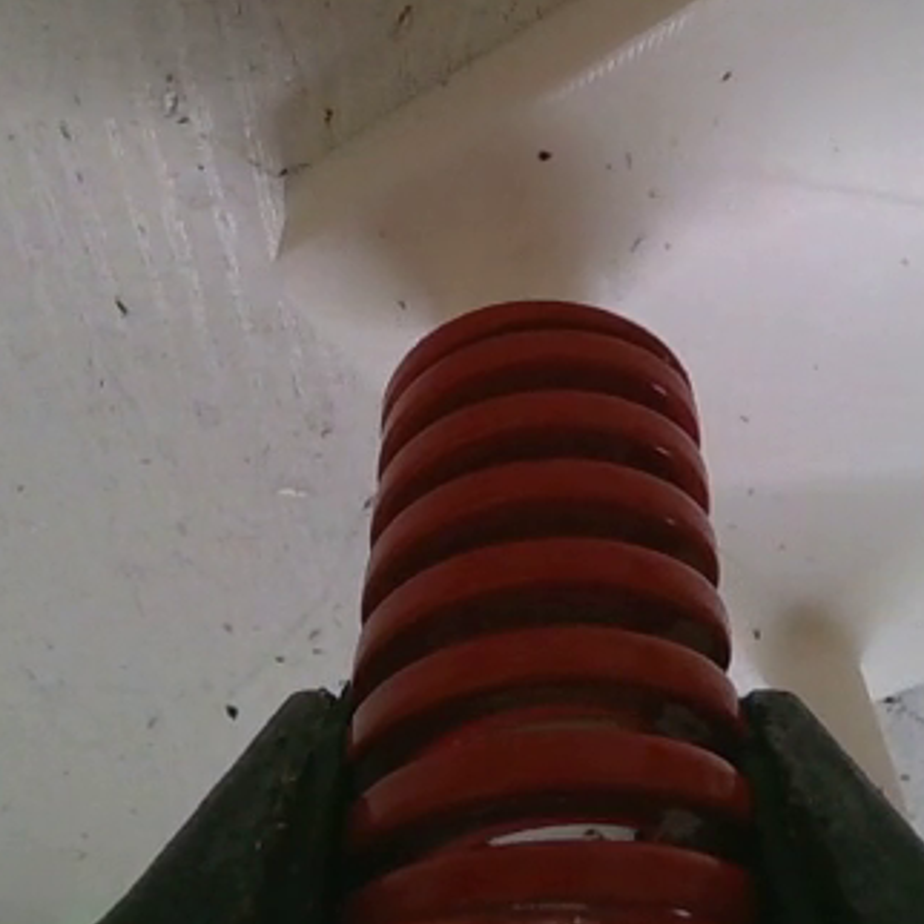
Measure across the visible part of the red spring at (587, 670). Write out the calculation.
Real span ≈ 2.7 cm
Edge pixels: (357, 670), (724, 670)
Span in pixels = 724 - 357 = 367 px
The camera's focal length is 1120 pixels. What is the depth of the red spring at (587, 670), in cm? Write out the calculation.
Distance = focal length * real span / span in pixels = 1120 * 2.7 / 367 = 8.2 cm
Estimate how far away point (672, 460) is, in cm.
9.2
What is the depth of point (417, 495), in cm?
9.1
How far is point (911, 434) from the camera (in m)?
0.14
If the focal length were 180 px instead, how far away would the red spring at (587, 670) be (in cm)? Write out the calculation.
Distance = focal length * real span / span in pixels = 180 * 2.7 / 367 = 1.3 cm
